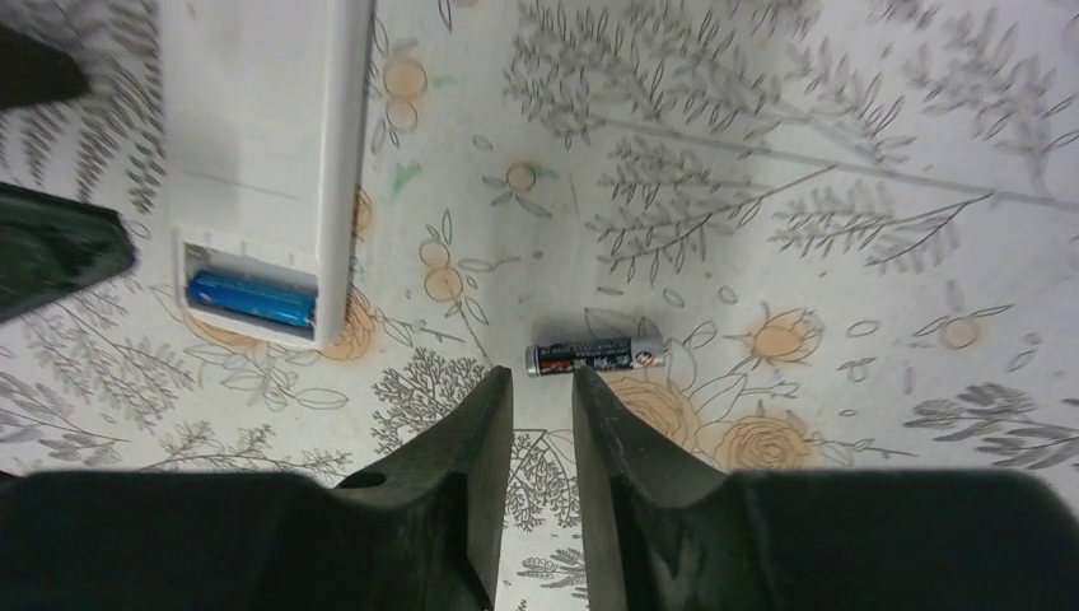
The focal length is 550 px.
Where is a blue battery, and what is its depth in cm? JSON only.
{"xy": [252, 298], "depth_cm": 17.3}
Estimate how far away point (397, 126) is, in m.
0.16
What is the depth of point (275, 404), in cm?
20.1
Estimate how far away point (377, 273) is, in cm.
17.7
